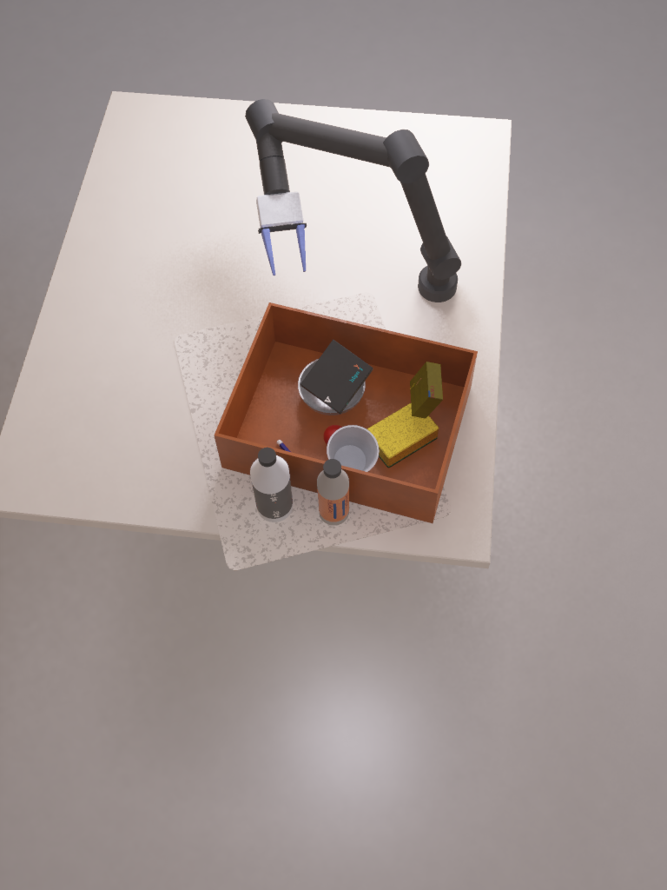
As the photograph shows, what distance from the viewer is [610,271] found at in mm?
3063

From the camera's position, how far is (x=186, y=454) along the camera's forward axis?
6.134 ft

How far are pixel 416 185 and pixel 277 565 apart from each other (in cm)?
120.0

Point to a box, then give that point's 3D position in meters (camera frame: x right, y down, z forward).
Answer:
(425, 390), at (0.165, -0.097, 1.794)

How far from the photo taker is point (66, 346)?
1.994 m

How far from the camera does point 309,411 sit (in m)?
1.905

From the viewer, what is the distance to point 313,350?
1.973m

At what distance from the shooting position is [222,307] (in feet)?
6.675

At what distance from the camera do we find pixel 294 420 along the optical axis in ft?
6.222

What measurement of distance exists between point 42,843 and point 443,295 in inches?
59.79

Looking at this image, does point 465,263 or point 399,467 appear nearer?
point 399,467

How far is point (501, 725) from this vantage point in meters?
2.400

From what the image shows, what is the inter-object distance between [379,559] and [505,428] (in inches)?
20.76

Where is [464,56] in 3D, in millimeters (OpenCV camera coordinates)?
(461, -1369, 3543)

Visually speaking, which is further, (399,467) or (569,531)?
(569,531)

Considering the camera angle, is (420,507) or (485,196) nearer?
(420,507)

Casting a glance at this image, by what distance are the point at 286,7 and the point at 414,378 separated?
2380 millimetres

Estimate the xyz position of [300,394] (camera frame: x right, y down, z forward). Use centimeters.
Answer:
(-6.2, -9.5, 187.5)
